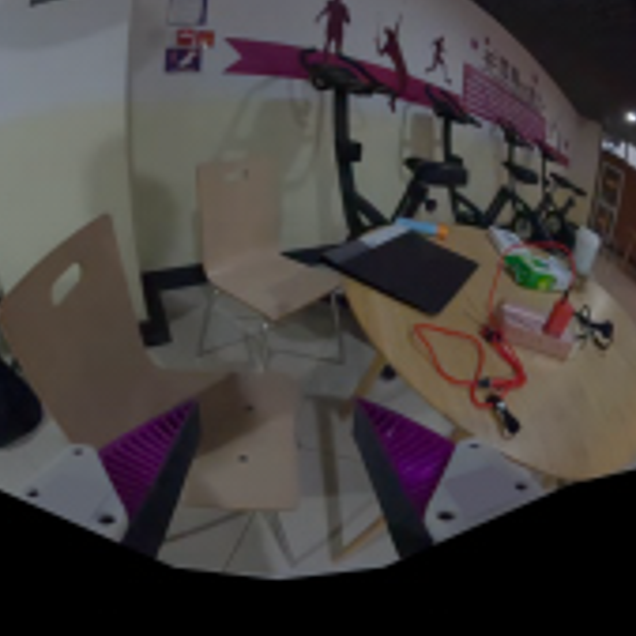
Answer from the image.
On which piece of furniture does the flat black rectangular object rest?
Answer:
On the wooden table
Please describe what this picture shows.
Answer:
The picture shows a gripper in front of two wooden chairs and a round table holding various items, with a row of exercise bikes along a decorated wall behind them.
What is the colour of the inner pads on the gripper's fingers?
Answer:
Purple
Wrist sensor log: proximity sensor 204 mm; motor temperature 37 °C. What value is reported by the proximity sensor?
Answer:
204 mm
How far off is the wooden chair at pixel (84,321) from whoever took this picture, in millimeters? Return JSON.
Answer:
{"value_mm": 481}
